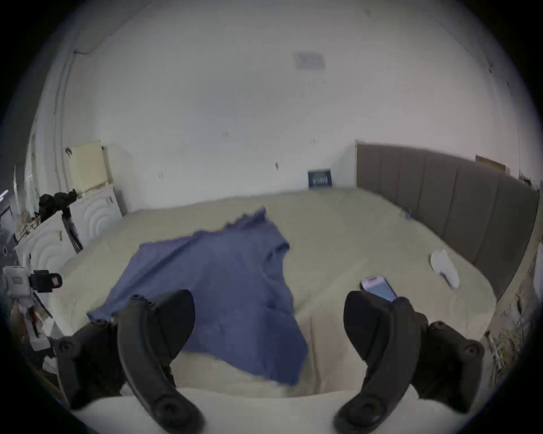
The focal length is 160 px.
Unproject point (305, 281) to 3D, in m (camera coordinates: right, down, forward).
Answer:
(0.087, 0.163, 0.380)

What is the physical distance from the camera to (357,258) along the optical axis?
16.31 inches

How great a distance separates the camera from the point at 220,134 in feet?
3.357

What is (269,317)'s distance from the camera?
0.300 metres

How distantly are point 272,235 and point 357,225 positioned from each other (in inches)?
12.82

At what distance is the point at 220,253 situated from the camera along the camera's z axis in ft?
1.739

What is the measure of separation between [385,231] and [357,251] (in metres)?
0.161

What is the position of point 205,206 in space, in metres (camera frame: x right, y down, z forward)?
(-0.464, -0.076, 1.065)

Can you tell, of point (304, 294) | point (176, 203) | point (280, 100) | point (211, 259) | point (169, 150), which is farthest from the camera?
point (176, 203)

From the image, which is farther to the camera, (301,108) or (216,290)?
(301,108)

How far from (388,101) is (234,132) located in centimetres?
128.6

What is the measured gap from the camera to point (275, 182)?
1171 mm

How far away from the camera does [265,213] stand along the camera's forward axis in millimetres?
719

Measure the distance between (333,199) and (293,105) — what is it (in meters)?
0.714

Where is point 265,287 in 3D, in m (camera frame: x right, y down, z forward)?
(-0.016, 0.177, 0.378)

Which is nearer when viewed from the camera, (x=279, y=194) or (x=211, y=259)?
(x=211, y=259)

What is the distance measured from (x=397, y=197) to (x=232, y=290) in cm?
77.4

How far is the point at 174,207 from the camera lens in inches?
48.94

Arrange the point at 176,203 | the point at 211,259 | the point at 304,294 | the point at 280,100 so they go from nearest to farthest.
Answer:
1. the point at 304,294
2. the point at 211,259
3. the point at 280,100
4. the point at 176,203

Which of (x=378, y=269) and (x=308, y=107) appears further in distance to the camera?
(x=308, y=107)

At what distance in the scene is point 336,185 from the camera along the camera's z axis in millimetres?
1172

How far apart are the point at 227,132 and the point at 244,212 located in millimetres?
623

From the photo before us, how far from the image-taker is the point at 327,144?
3.443 feet
